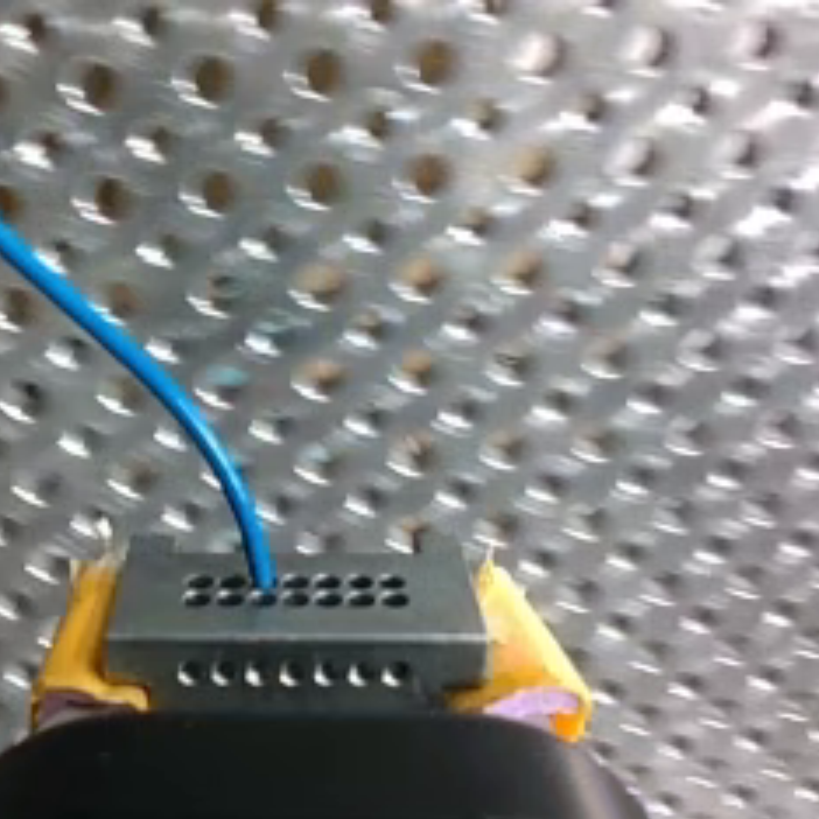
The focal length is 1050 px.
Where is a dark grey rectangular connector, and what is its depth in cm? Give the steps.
Position in the image: (362, 638)
Opposite edges: (110, 623), (481, 623)
Apparent size = 481 - 110 = 371 px
Real size ≈ 4.3 cm
Depth = focal length × real size / apparent size = 1050 × 4.3 / 371 = 12.2 cm
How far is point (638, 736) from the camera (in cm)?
27.0
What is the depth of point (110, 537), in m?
0.232
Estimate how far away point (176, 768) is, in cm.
8.3
